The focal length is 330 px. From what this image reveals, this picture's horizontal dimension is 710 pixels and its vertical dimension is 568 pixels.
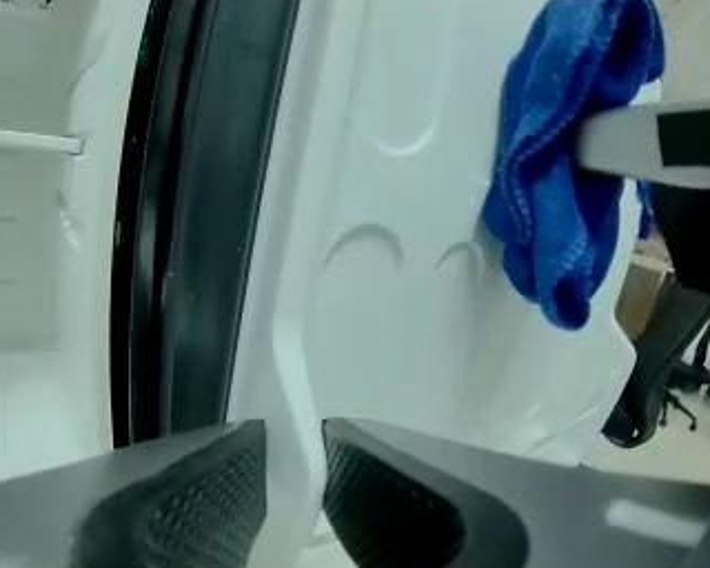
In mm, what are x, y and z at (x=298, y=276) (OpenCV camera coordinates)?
(-17, -2, 101)

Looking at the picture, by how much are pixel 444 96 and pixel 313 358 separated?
0.13 meters

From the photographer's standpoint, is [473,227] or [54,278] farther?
[54,278]

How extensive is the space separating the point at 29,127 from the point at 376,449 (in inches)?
13.14

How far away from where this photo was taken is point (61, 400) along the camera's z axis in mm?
206

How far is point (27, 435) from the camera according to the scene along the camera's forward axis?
0.16m

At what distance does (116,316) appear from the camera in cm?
12.1

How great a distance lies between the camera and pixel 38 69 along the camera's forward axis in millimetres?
166

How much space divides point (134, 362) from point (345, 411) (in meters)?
0.11

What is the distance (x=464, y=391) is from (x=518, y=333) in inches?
2.24

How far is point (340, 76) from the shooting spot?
0.281 feet

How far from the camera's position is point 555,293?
0.15m

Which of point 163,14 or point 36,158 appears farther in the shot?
point 36,158

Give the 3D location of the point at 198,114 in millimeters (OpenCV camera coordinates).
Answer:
(-41, -47, 77)

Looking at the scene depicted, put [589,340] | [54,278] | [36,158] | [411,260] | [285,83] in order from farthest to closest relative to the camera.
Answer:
[589,340] > [54,278] > [36,158] > [411,260] > [285,83]

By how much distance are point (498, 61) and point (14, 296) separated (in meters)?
0.41

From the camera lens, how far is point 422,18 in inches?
4.52

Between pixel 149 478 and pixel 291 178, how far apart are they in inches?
3.43

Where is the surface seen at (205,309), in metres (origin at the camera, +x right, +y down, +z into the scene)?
(-0.047, 0.009, 0.098)

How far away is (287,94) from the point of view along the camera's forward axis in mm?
88

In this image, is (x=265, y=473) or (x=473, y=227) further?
(x=473, y=227)

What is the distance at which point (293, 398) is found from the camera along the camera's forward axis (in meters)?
0.10

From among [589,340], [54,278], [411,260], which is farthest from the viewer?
[589,340]
